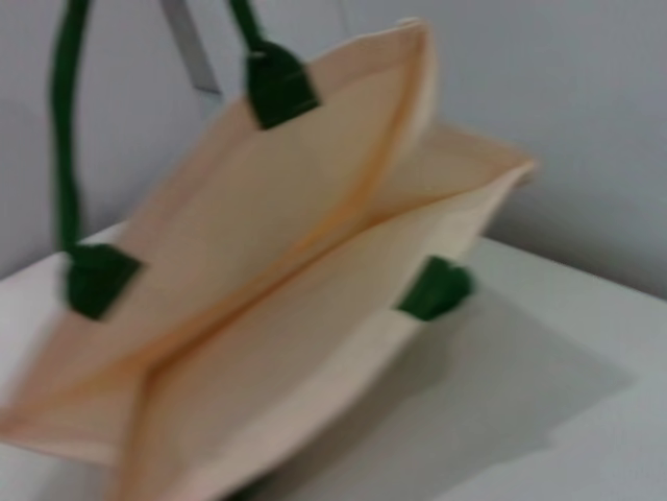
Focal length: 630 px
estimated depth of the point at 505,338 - 16.8 inches
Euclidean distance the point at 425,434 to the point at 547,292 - 5.9 inches
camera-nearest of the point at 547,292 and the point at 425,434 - the point at 425,434
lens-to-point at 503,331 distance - 17.1 inches
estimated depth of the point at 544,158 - 18.8 inches
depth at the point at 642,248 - 17.5 inches
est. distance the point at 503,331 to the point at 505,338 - 0.3 inches
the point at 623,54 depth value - 15.4 inches
